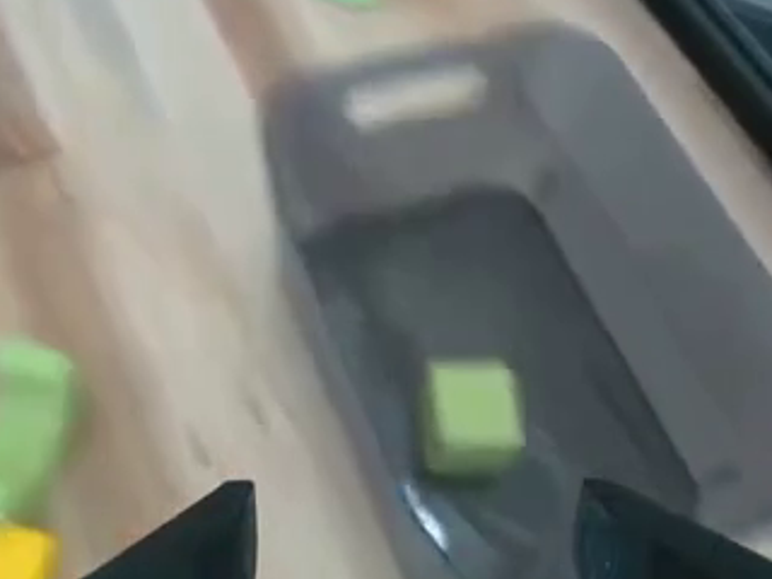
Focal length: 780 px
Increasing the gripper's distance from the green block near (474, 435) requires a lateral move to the left.
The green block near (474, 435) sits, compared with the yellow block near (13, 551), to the right in the photo.
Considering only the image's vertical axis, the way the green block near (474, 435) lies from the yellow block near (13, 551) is up.
